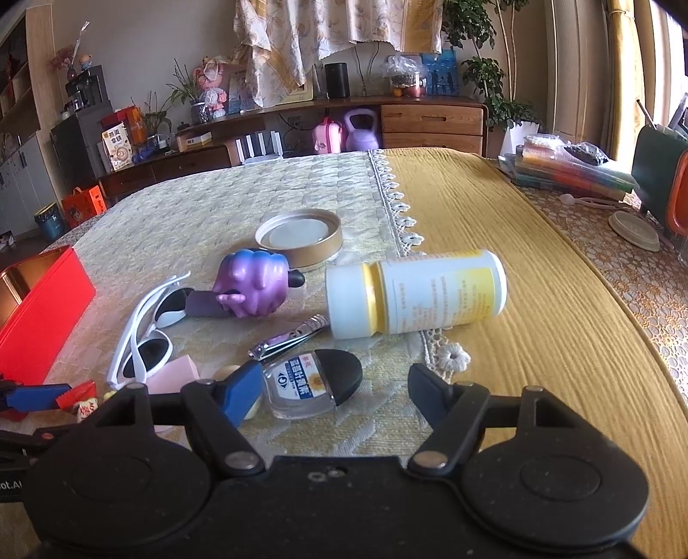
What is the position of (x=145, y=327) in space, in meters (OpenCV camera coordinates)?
(-0.158, 0.028, 0.228)

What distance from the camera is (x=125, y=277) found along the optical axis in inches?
11.67

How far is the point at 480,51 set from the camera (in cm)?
116.6

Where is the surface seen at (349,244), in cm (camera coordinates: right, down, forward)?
(1.1, -4.5, 28.8)

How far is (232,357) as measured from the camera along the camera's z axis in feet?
0.643

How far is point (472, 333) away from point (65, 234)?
74.1 centimetres

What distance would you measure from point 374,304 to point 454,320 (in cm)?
4.9

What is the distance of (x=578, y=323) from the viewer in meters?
0.182

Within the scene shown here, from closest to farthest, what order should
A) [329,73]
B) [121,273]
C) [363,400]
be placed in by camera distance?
[363,400]
[121,273]
[329,73]

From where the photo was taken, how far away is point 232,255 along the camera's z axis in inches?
8.15

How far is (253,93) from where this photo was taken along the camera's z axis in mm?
1519

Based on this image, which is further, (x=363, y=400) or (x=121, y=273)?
(x=121, y=273)

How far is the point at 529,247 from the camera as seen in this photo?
261 mm

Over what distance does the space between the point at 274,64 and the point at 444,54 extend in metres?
0.925

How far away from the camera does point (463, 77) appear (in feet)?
4.336

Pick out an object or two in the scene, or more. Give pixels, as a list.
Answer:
- small clear bottle (312, 383)

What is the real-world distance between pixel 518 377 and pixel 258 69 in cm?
186.2
